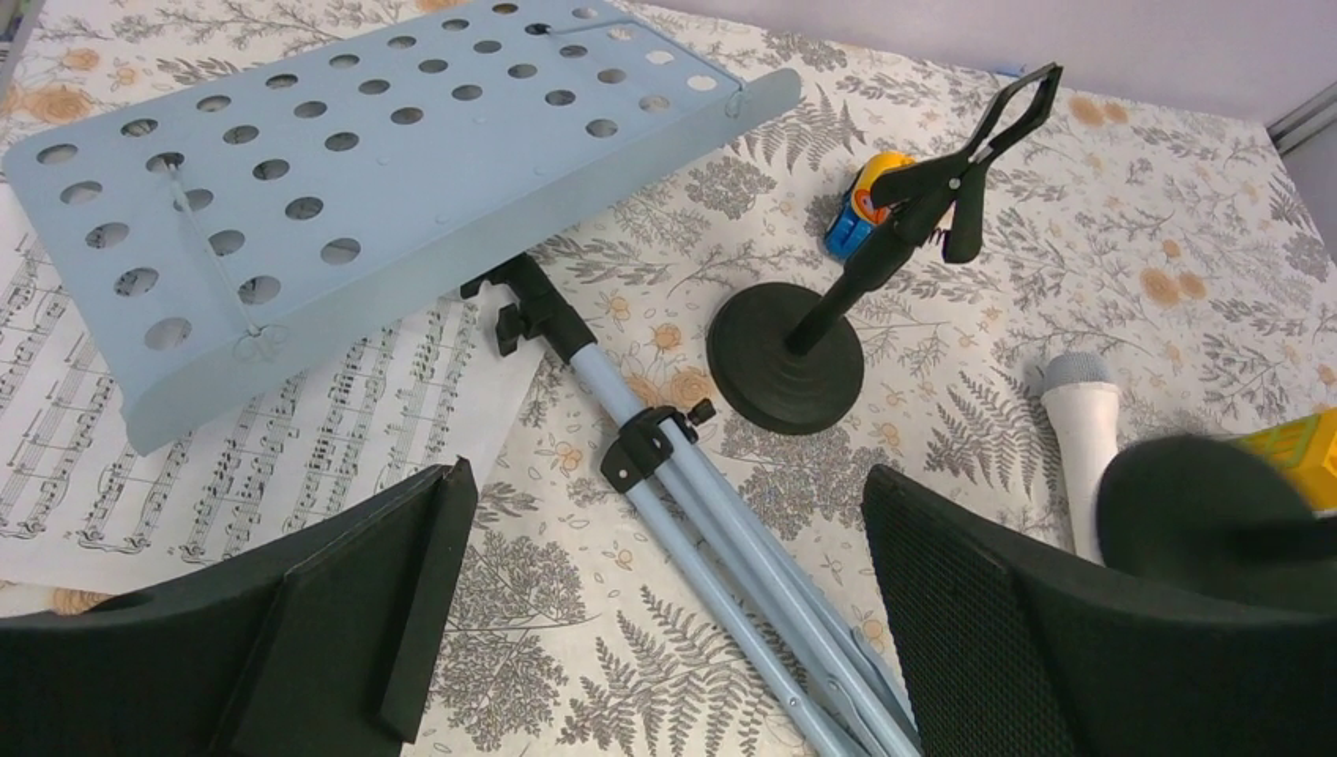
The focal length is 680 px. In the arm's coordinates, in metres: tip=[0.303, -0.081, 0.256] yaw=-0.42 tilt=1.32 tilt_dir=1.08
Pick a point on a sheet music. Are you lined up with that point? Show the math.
Sheet music: at (119, 519)
Spot straight below the gripper: (551, 606)
Error right in the image: about -0.214 m
Error up in the image: about 0.034 m
Image right, in the arm's axes = (cos(yaw), sin(yaw)) = (cos(-0.42), sin(-0.42)) = (0.913, -0.408)
Image up, in the arm's axes = (-sin(yaw), cos(yaw)) = (0.408, 0.913)
Move = error right * image right + error up * image up = -0.214 * (0.913, -0.408) + 0.034 * (0.408, 0.913) = (-0.182, 0.118) m
Target = tip + move = (0.303, -0.081) + (-0.182, 0.118) = (0.121, 0.037) m
Length of the move = sqrt((-0.182)^2 + 0.118^2) = 0.217 m
Lined up (within 0.02 m)? 0.217 >= 0.02, so no
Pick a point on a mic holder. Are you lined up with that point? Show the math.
Mic holder: at (782, 339)
Spot straight below the gripper: (551, 606)
Error right in the image: about 0.135 m
Error up in the image: about 0.169 m
Image right, in the arm's axes = (cos(yaw), sin(yaw)) = (cos(-0.42), sin(-0.42)) = (0.913, -0.408)
Image up, in the arm's axes = (-sin(yaw), cos(yaw)) = (0.408, 0.913)
Move = error right * image right + error up * image up = 0.135 * (0.913, -0.408) + 0.169 * (0.408, 0.913) = (0.192, 0.099) m
Target = tip + move = (0.303, -0.081) + (0.192, 0.099) = (0.495, 0.018) m
Length of the move = sqrt(0.192^2 + 0.099^2) = 0.216 m
Lined up (within 0.02 m)? 0.216 >= 0.02, so no
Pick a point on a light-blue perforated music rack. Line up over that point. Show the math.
Light-blue perforated music rack: at (267, 208)
Spot straight below the gripper: (551, 606)
Error right in the image: about -0.171 m
Error up in the image: about 0.192 m
Image right, in the arm's axes = (cos(yaw), sin(yaw)) = (cos(-0.42), sin(-0.42)) = (0.913, -0.408)
Image up, in the arm's axes = (-sin(yaw), cos(yaw)) = (0.408, 0.913)
Move = error right * image right + error up * image up = -0.171 * (0.913, -0.408) + 0.192 * (0.408, 0.913) = (-0.078, 0.245) m
Target = tip + move = (0.303, -0.081) + (-0.078, 0.245) = (0.225, 0.164) m
Length of the move = sqrt((-0.078)^2 + 0.245^2) = 0.257 m
Already lined up (within 0.02 m)? 0.257 >= 0.02, so no
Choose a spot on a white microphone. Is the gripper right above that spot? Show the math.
White microphone: at (1079, 401)
Spot straight below the gripper: (551, 606)
Error right in the image: about 0.348 m
Error up in the image: about 0.141 m
Image right, in the arm's axes = (cos(yaw), sin(yaw)) = (cos(-0.42), sin(-0.42)) = (0.913, -0.408)
Image up, in the arm's axes = (-sin(yaw), cos(yaw)) = (0.408, 0.913)
Move = error right * image right + error up * image up = 0.348 * (0.913, -0.408) + 0.141 * (0.408, 0.913) = (0.375, -0.013) m
Target = tip + move = (0.303, -0.081) + (0.375, -0.013) = (0.678, -0.094) m
Length of the move = sqrt(0.375^2 + (-0.013)^2) = 0.375 m
Lined up (within 0.02 m)? 0.375 >= 0.02, so no
